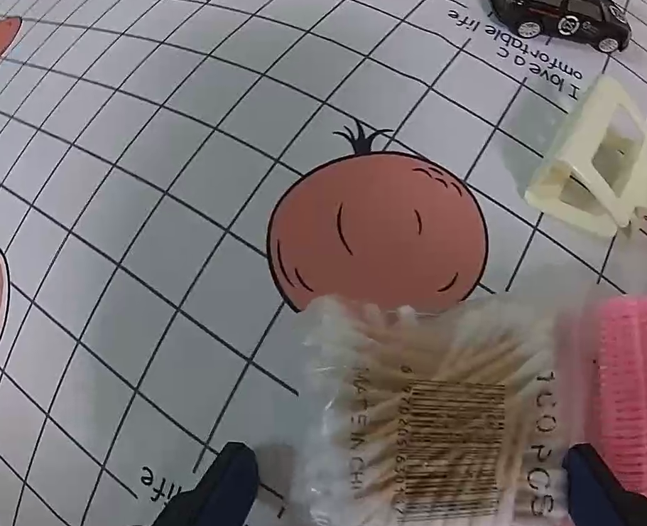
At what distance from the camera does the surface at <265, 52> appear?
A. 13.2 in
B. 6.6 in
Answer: B.
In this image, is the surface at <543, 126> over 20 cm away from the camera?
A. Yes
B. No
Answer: B.
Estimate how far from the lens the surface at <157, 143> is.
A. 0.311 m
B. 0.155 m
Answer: B.
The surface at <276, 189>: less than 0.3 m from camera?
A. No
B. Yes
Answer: B.
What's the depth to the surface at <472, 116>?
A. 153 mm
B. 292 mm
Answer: A.
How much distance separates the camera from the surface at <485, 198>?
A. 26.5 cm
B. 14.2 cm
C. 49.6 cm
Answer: B.
